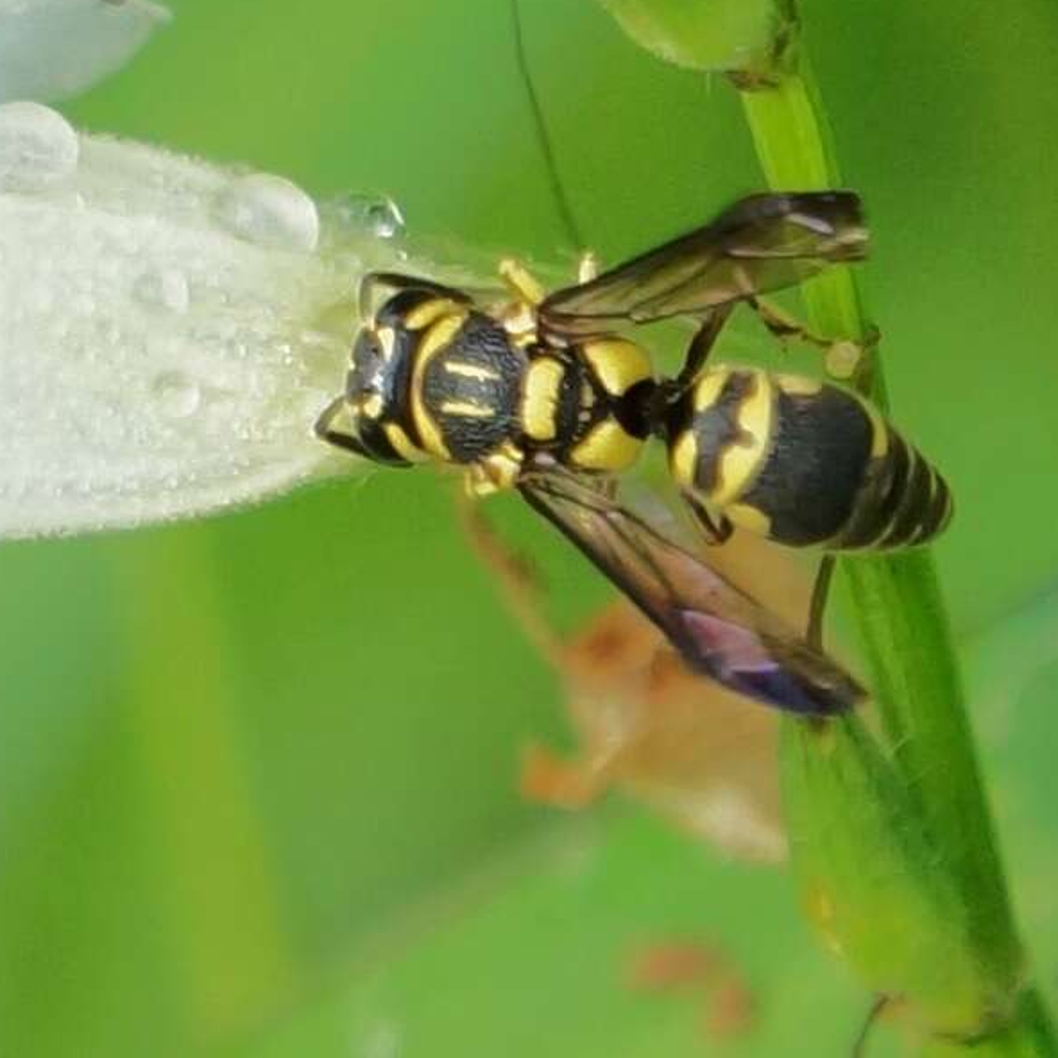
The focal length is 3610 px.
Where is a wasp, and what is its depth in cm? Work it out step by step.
Position in the image: (613, 401)
Edges: (358, 305), (931, 537)
Size in pixels = √((931 - 358)² + (537 - 305)²) = 618 px
True size ≈ 1.0 cm
Depth = focal length × true size / size in pixels = 3610 × 1.0 / 618 = 5.8 cm
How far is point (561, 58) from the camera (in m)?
0.089
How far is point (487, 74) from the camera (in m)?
0.086
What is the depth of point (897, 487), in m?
0.056
